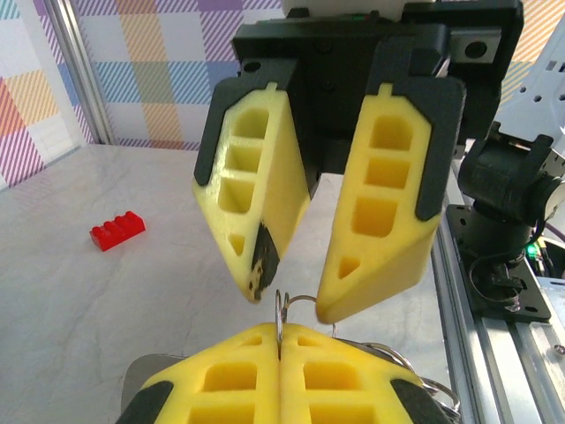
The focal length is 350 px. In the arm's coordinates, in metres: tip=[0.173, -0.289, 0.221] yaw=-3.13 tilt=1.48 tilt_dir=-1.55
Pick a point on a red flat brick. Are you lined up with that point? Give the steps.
Red flat brick: pixel (117, 230)
Going straight down, the gripper lands: below the picture
Offset right in the picture ≈ -0.225 m
Offset up in the picture ≈ 0.324 m
Picture right, in the arm's axes = (cos(yaw), sin(yaw)) = (cos(-3.13), sin(-3.13)) = (-1.000, -0.012)
Picture up, in the arm's axes = (-sin(yaw), cos(yaw)) = (0.012, -1.000)
Move = offset right × picture right + offset up × picture up = -0.225 × (-1.000, -0.012) + 0.324 × (0.012, -1.000) = (0.229, -0.321) m
Goal = tip + move = (0.173, -0.289) + (0.229, -0.321) = (0.402, -0.610) m
Length of the move = √(0.229² + (-0.321)²) = 0.394 m
Lined up (within 0.02 m)? 0.394 ≥ 0.02, so no
